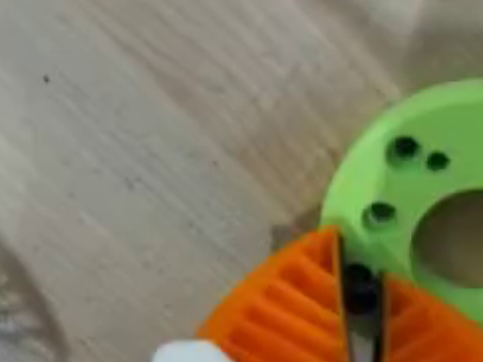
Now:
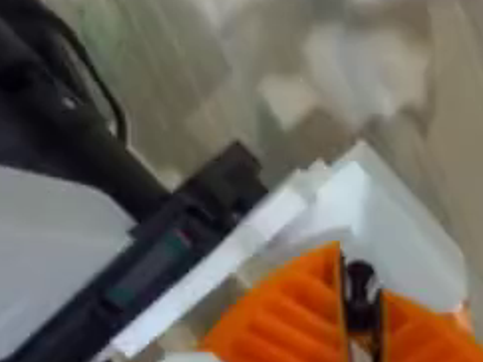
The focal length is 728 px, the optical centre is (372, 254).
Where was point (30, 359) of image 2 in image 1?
out of view
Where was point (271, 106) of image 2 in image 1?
out of view
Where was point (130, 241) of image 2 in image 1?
out of view
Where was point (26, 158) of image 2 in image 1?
out of view
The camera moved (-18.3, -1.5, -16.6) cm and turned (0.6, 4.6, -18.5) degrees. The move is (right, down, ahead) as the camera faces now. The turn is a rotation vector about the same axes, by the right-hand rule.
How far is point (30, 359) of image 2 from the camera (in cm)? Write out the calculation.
In image 1: out of view, so can't triangulate
Estimated depth ≈ 20.7 cm
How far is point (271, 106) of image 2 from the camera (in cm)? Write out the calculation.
In image 1: out of view, so can't triangulate
Estimated depth ≈ 37.9 cm
